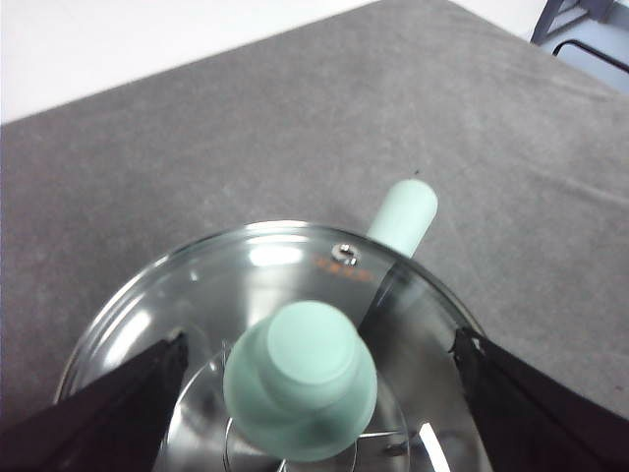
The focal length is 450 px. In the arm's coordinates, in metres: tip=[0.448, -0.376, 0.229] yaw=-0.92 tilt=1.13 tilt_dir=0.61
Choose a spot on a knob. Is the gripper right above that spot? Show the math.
Knob: pixel (300, 380)
Where the gripper would land: (324, 352)
Offset right in the picture ≈ -0.007 m
Offset up in the picture ≈ -0.007 m
Picture right, in the arm's axes = (cos(yaw), sin(yaw)) = (cos(-0.92), sin(-0.92)) = (0.606, -0.796)
Picture up, in the arm's axes = (-sin(yaw), cos(yaw)) = (0.796, 0.606)
Move = offset right * picture right + offset up * picture up = -0.007 * (0.606, -0.796) + (-0.007) * (0.796, 0.606) = (-0.010, 0.001) m
New position = tip + move = (0.448, -0.376) + (-0.010, 0.001) = (0.438, -0.375) m
Length of the move = sqrt((-0.010)^2 + 0.001^2) = 0.010 m
Lined up (within 0.02 m)? 0.010 < 0.02, so yes
